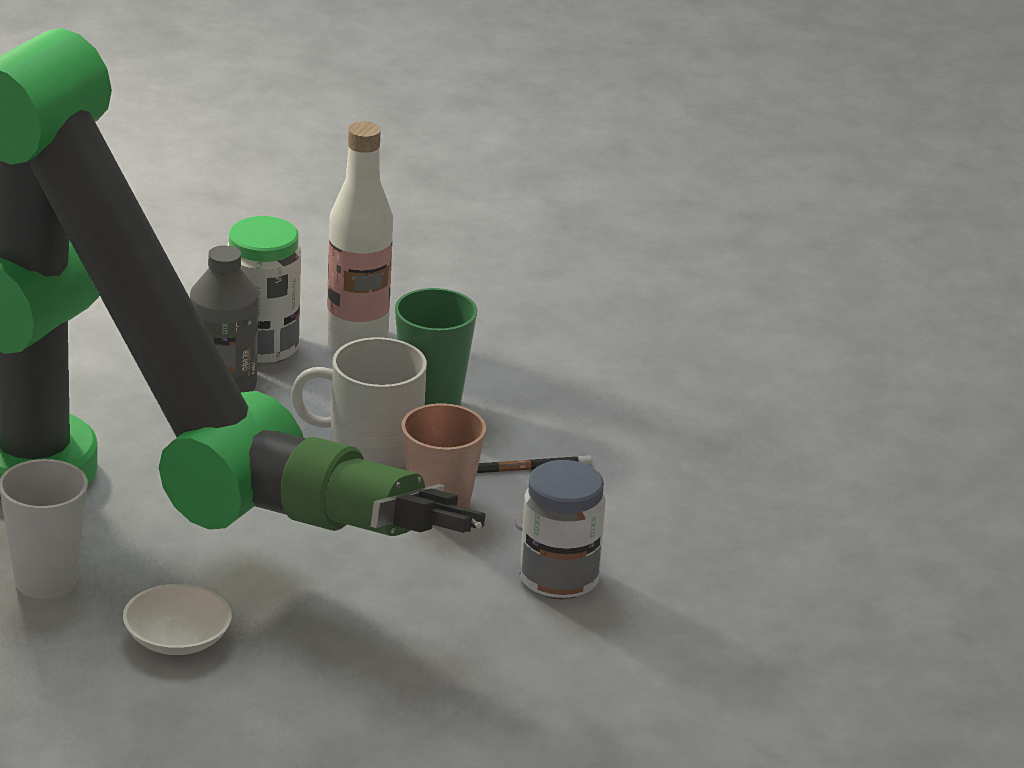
- Guess how far the bowl at (177, 618) is from the lens.
- The camera depth at the bowl at (177, 618) is 9 feet.
- Based on this photo, what's the distance between the spot at pixel (790, 42) and the bottle at (360, 246)?
- The spot at pixel (790, 42) and the bottle at (360, 246) are 3 feet apart.
- what depth is the cup at (44, 524) at
- Judging by eye, the cup at (44, 524) is 9 feet from the camera.
- In this image, which is closer: the spot at pixel (704, 39) or the bottle at (360, 246)?
- In this photo, of the spot at pixel (704, 39) and the bottle at (360, 246), the one closer to the camera is the bottle at (360, 246).
- the spot at pixel (893, 582) or the spot at pixel (790, 42) nearer to camera
- In the depth comparison of the spot at pixel (893, 582) and the spot at pixel (790, 42), the closer one is the spot at pixel (893, 582).
- Estimate how far from the lens the spot at pixel (291, 328) is.
- The spot at pixel (291, 328) lies at roughly 10 feet from the camera.
- I want to know how far the spot at pixel (33, 553) is from the camera.
- The camera sees the spot at pixel (33, 553) at a depth of 9 feet.
